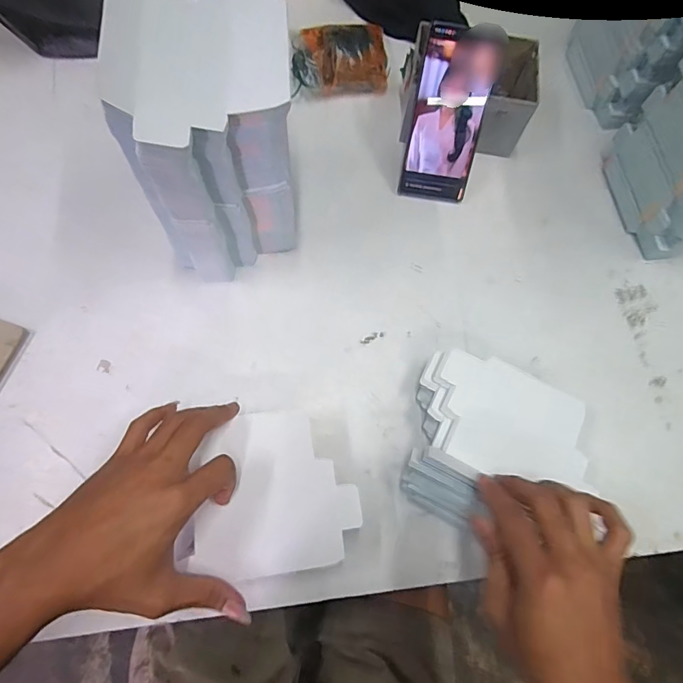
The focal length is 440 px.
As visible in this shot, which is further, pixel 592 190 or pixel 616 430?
pixel 592 190

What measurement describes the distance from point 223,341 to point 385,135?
0.327 meters

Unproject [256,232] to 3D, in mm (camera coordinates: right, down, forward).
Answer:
(-88, -113, 458)

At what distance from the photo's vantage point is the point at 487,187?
531 millimetres

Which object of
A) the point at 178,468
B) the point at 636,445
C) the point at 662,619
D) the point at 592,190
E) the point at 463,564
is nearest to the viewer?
the point at 178,468

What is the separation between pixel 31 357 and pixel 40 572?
24.7 cm

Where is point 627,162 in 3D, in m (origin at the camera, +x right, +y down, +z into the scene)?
(0.325, -0.203, 0.505)

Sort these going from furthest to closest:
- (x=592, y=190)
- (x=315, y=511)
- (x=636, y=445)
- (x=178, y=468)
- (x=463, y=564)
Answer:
1. (x=592, y=190)
2. (x=636, y=445)
3. (x=463, y=564)
4. (x=315, y=511)
5. (x=178, y=468)

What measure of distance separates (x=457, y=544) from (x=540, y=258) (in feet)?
1.059

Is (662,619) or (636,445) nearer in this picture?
(636,445)

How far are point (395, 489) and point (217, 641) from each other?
22.3cm

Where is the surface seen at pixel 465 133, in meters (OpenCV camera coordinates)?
(0.134, -0.225, 0.482)

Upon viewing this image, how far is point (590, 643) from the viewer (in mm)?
262

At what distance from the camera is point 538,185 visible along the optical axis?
54.2 centimetres

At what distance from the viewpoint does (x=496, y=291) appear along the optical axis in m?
0.490

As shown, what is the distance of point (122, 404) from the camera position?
0.430 meters

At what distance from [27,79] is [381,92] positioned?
0.447m

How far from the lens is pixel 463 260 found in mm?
499

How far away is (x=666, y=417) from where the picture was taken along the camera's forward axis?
1.473 ft

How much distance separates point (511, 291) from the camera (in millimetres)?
492

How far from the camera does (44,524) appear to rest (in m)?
0.285

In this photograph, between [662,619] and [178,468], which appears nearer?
[178,468]

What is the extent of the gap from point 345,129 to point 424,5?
0.234m
